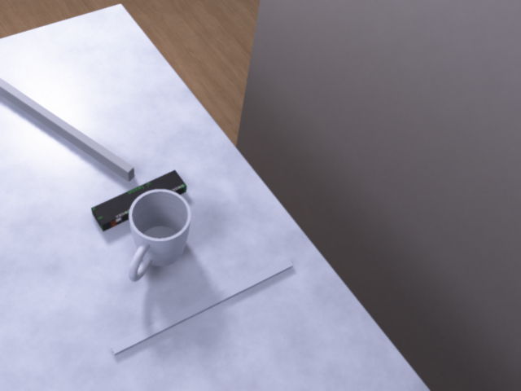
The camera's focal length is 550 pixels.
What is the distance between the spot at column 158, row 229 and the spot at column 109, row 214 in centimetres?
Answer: 6.4 cm
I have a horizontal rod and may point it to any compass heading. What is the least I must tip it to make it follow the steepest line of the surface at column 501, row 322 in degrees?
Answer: 90 deg
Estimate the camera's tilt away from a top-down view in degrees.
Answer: 35 deg
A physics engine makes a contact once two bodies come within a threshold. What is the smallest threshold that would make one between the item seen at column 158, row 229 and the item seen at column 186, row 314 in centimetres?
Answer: 5.3 cm
